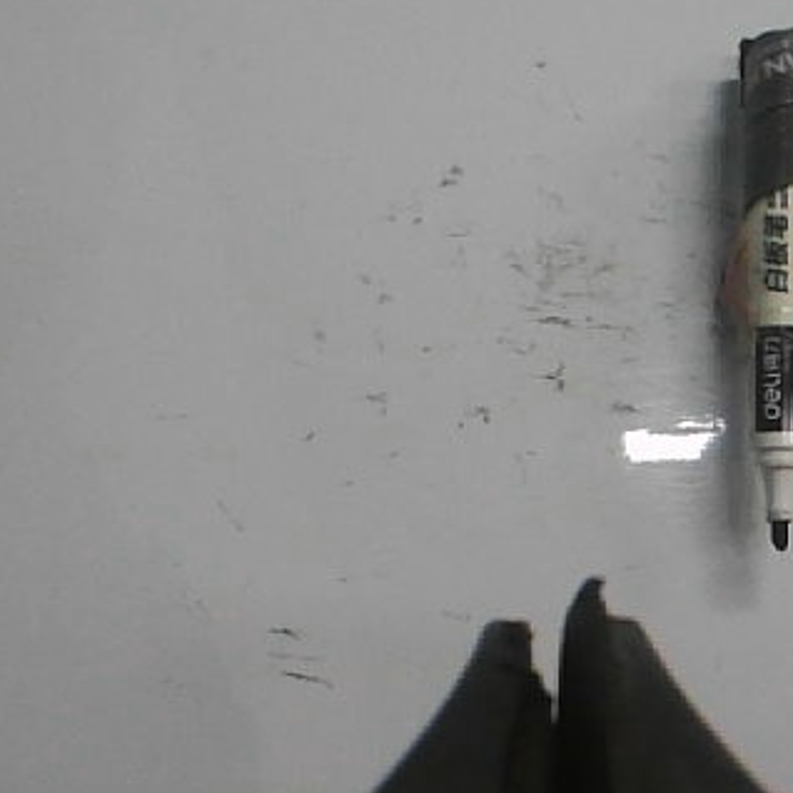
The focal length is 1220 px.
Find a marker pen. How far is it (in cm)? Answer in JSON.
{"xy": [784, 295], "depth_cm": 31.9}
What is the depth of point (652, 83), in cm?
35.0
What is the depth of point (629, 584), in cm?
33.8
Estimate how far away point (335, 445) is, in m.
0.34
